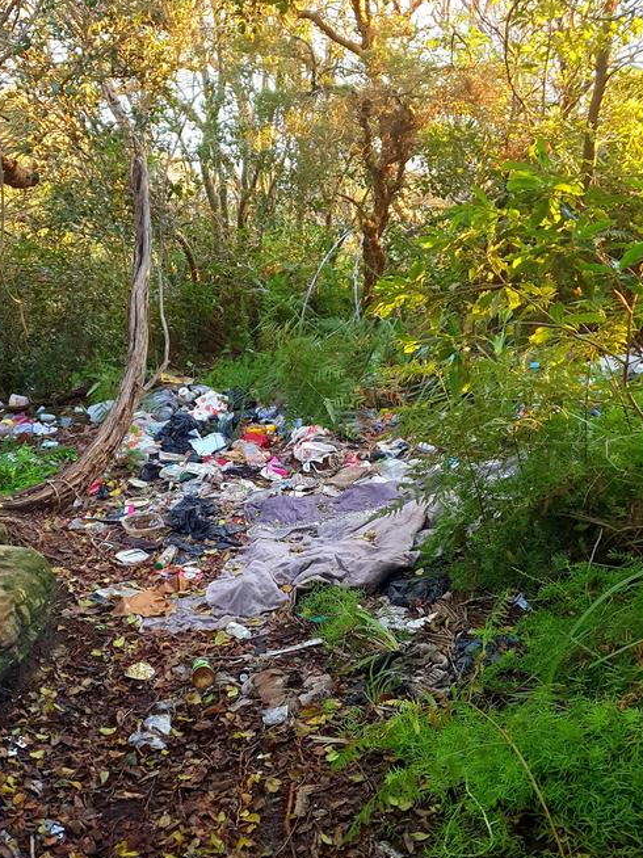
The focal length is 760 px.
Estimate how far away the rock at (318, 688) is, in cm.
235.5
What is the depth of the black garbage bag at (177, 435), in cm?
494.5
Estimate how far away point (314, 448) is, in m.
4.469
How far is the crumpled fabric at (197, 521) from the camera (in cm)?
378.6
